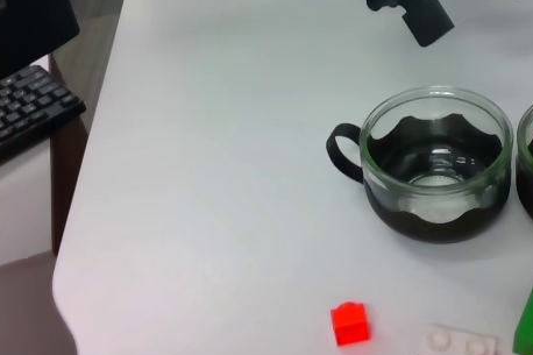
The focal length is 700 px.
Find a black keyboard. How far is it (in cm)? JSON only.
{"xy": [6, 119], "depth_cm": 76.9}
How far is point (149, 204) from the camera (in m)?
0.40
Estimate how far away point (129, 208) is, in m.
0.40
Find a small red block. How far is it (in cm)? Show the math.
Pixel: (350, 324)
Opposite edges: (346, 302), (354, 341)
Size in the image = √((354 - 346)² + (341 - 302)²) = 40 px
Real size ≈ 1.8 cm
Depth = focal length · real size / size in the image = 700 · 1.8 / 40 = 31.5 cm
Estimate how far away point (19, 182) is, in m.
0.73
